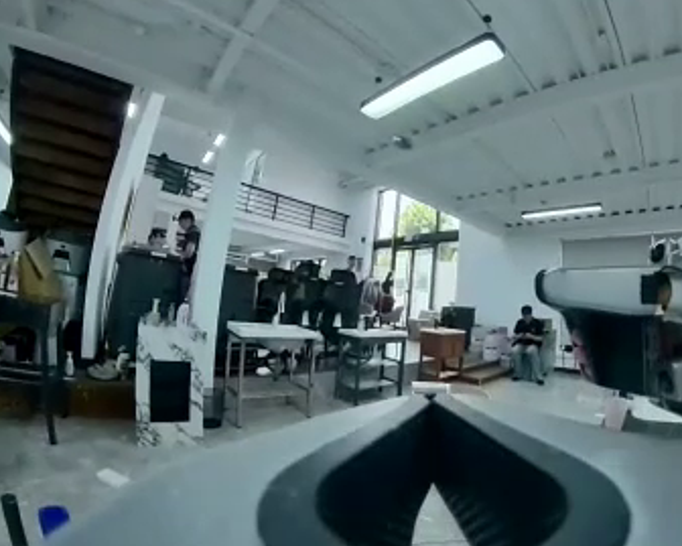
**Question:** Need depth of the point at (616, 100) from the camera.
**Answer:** I'd say 157.7 centimeters.

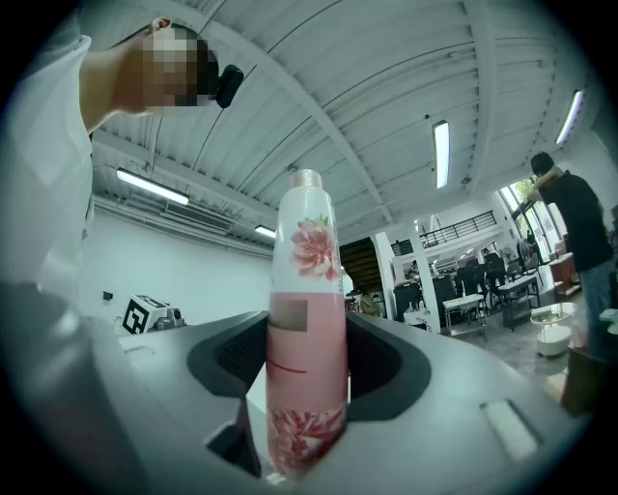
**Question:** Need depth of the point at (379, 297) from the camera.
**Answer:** I'd say 371.1 centimeters.

